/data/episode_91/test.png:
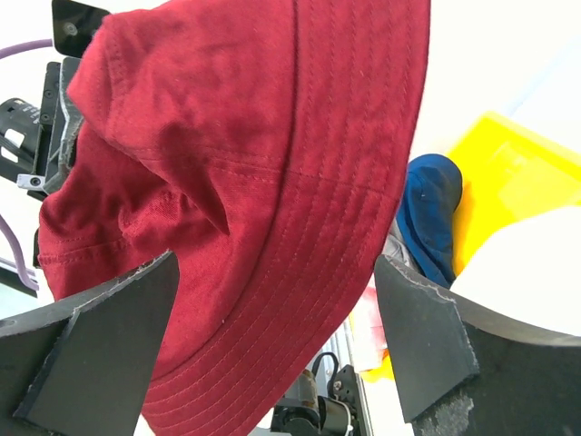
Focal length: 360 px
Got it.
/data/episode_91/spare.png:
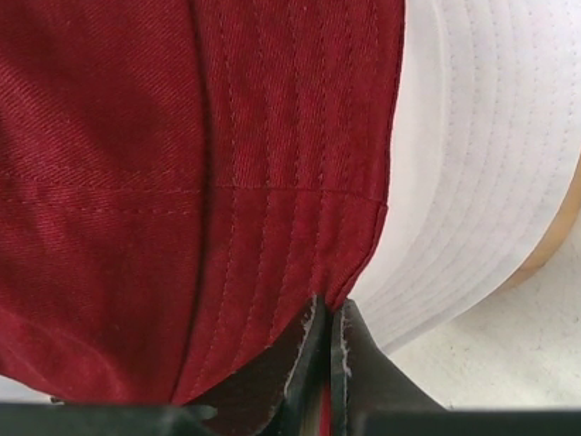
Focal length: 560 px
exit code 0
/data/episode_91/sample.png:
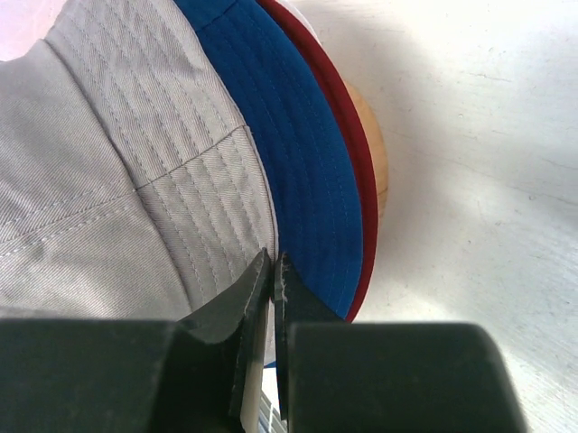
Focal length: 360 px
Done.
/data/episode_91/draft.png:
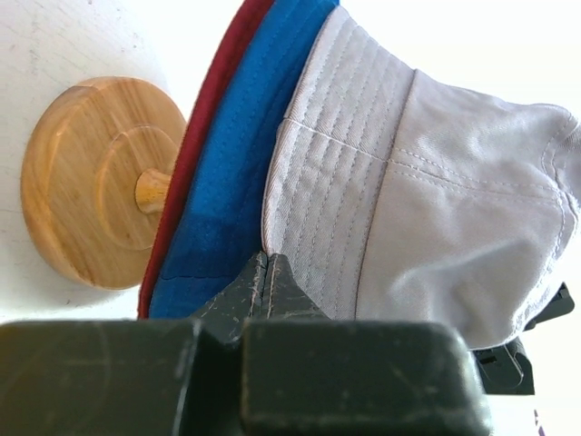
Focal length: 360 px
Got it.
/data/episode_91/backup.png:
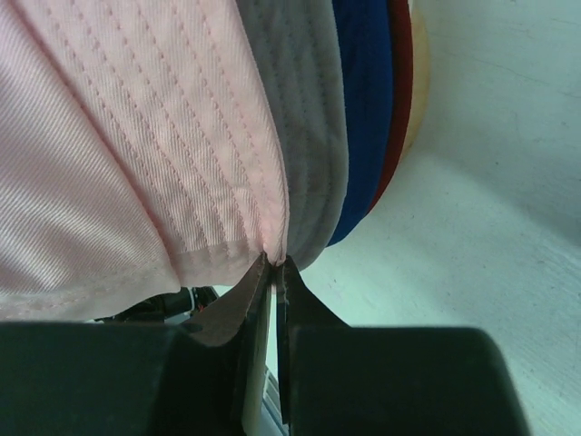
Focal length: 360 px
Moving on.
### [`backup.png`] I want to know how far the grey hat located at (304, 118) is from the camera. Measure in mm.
126 mm

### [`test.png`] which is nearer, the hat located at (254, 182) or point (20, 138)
the hat located at (254, 182)

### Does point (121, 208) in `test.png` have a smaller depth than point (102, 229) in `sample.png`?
no

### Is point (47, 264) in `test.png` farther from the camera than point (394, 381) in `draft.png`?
yes

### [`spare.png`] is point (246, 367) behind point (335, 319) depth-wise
no

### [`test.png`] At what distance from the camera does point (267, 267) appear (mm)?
160 mm

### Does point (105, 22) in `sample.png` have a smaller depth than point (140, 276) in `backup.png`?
yes

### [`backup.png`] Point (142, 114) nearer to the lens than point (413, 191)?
yes

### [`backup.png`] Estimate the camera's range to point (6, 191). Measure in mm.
135 mm

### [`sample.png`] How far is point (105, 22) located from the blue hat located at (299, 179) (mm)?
99 mm

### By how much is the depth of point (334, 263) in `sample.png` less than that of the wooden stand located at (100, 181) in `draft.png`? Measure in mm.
62 mm

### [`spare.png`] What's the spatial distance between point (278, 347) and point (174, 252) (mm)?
66 mm

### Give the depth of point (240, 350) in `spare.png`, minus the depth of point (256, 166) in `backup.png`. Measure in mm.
32 mm

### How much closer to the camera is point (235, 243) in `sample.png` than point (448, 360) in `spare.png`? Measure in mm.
162 mm

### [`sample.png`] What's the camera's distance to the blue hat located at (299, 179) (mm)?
157 mm

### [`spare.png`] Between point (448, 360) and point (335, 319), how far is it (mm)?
207 mm

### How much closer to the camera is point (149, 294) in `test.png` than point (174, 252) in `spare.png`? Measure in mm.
42 mm

